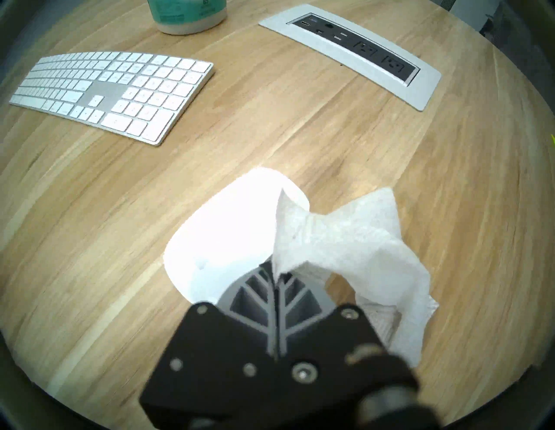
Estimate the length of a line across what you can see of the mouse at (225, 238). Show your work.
True size ≈ 11.3 cm
Edge pixels: (172, 283), (294, 183)
Size in pixels = √((294 − 172)² + (283 − 183)²) = 158 px
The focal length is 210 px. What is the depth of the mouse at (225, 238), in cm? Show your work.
Depth = focal length × true size ÷ size in pixels = 210 × 11.3 ÷ 158 = 15.0 cm
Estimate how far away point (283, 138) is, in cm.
18.8
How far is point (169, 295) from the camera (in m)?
0.14
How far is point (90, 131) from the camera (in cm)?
18.5
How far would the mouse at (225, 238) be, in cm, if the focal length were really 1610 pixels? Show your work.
Depth = focal length × true size ÷ size in pixels = 1610 × 11.3 ÷ 158 = 115.1 cm
